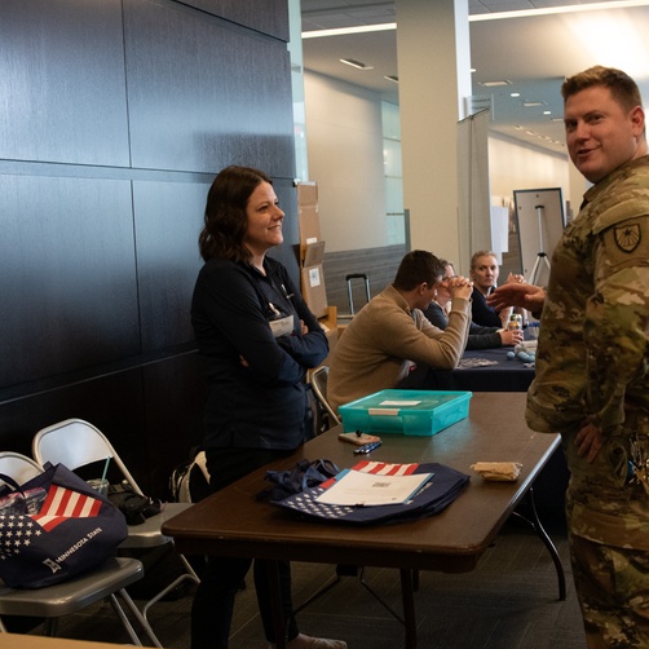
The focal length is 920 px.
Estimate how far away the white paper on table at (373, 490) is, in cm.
227.5
